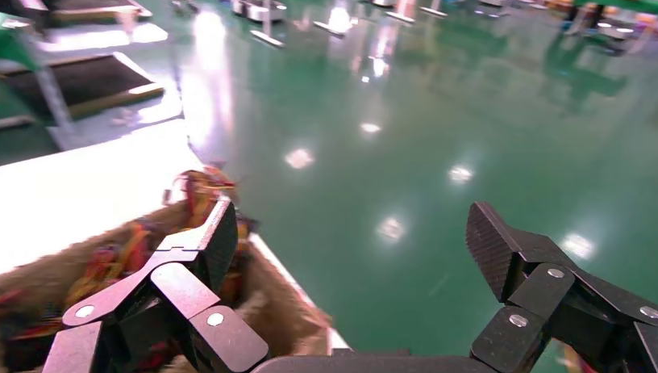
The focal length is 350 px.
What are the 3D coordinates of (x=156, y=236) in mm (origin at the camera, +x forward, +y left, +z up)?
(425, 210, -61)

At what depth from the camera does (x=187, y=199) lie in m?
0.46

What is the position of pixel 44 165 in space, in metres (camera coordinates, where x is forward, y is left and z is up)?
(0.836, 0.685, 0.049)

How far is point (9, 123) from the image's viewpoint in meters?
1.75

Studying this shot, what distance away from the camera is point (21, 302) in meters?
0.34

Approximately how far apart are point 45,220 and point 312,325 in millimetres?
677

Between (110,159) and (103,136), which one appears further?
(103,136)

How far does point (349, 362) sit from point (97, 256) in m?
0.40

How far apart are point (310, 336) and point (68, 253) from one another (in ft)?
0.90

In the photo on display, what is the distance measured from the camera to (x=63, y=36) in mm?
1173

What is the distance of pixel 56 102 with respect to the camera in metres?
1.16

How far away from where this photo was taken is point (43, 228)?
0.69m

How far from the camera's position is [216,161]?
5.918ft

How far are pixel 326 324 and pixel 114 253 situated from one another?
0.789 feet

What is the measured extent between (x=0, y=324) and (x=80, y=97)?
1337 millimetres

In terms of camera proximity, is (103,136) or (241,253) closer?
(241,253)

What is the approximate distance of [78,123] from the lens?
133.2 centimetres

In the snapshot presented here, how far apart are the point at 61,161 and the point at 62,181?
81mm

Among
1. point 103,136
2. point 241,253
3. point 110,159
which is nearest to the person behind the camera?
point 241,253

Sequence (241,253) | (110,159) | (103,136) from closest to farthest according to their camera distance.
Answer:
1. (241,253)
2. (110,159)
3. (103,136)

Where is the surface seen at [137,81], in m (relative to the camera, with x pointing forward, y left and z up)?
(1.544, 0.846, 0.461)

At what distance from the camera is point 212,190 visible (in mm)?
455
